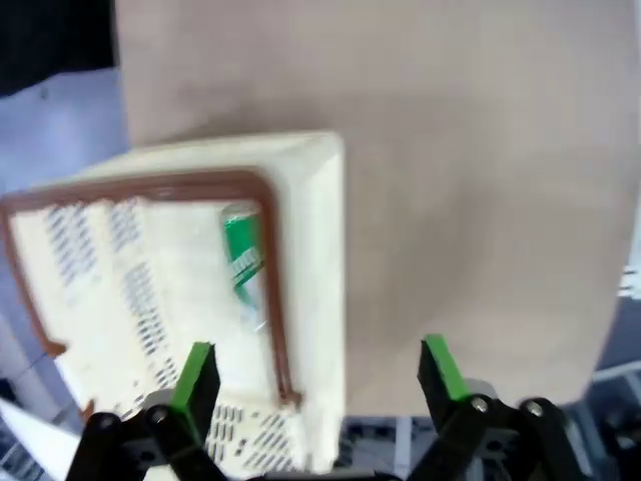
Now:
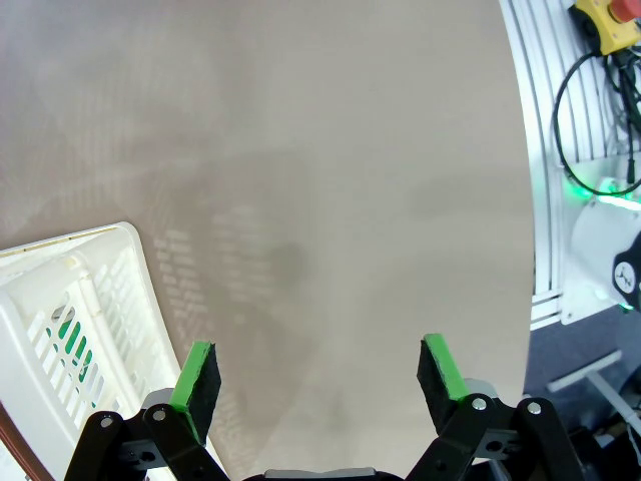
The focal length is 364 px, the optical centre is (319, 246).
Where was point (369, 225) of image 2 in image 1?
[531, 172]
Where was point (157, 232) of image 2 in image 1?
[358, 147]
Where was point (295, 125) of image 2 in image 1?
[492, 83]
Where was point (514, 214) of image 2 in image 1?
[627, 188]
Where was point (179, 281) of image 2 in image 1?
[369, 192]
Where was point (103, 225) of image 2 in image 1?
[304, 133]
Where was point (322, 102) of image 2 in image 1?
[513, 70]
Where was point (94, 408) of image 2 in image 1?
[299, 291]
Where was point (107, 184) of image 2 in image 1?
[315, 97]
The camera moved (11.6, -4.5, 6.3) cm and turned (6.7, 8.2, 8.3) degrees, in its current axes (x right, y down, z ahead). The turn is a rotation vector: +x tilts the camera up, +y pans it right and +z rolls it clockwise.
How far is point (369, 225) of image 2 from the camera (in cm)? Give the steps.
In image 1: (531, 172)
Lens distortion: too large to triangulate
Estimated depth ≈ 28.8 cm
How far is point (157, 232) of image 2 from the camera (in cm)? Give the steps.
In image 1: (358, 147)
Lens distortion: too large to triangulate
Estimated depth ≈ 29.1 cm
